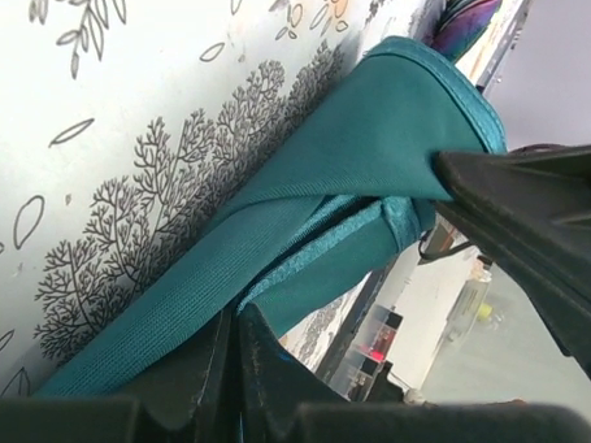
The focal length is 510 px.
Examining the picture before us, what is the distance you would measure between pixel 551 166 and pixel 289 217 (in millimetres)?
95

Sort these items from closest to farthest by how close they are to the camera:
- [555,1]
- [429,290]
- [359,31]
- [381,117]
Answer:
[381,117] < [359,31] < [555,1] < [429,290]

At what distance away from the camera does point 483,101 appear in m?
0.173

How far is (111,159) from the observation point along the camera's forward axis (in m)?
0.085

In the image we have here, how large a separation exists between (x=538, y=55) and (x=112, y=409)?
867 millimetres

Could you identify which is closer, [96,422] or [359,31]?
[96,422]

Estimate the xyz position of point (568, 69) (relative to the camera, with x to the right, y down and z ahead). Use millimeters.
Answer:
(383, -214, 776)

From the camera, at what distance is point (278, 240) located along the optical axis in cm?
12.3

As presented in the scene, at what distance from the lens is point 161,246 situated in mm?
112

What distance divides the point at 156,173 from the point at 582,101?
846mm

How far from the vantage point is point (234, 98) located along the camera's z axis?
0.380 feet

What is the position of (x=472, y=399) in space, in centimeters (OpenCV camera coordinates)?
(88.5, 89.8, 262.1)

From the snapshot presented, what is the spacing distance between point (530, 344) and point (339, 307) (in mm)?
2615

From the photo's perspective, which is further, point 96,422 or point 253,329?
point 253,329

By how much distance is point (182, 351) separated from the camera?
9.8cm

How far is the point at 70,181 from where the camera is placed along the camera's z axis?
7.9cm

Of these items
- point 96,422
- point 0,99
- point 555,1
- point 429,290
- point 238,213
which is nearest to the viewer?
point 96,422

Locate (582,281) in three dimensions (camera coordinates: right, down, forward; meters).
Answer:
(0.079, 0.017, 0.148)

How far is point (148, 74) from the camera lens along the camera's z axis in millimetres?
86

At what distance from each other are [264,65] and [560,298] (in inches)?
4.21

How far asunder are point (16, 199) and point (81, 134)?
0.047 feet

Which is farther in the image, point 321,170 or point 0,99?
point 321,170

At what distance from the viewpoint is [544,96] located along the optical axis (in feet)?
2.710
